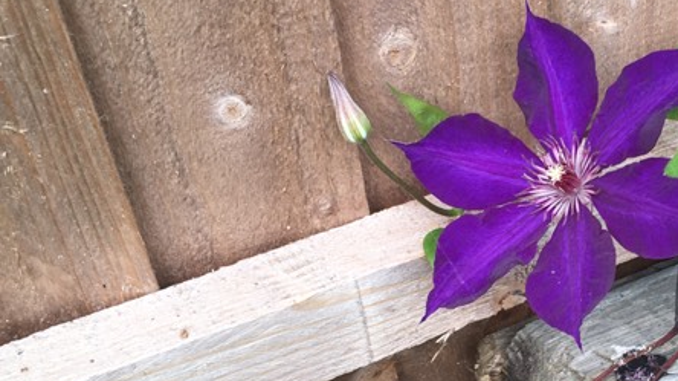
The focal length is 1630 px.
[request] What's the range from the camera to the purple petal at (555, 81) (cm)?
[reply] 57.9 centimetres or so.
[request] Give me the depth of pixel (373, 34). (in cm)
[reply] 58.4 centimetres or so.
[request] Could you estimate how far the purple clematis flower at (561, 181) is from the camera (cm)?
[reply] That's 59.5 centimetres.
[request] Tell me the distance from the camera to pixel (668, 202). (in cm)
[reply] It's roughly 58.2 centimetres from the lens.
[request] Tell me the distance from the viewpoint to pixel (568, 242). (in cm)
[reply] Estimated at 58.9 centimetres.
[request] Compute the depth of pixel (258, 40) in camera coordinates. (in cm)
[reply] Pixel (258, 40) sits about 56.0 centimetres away.
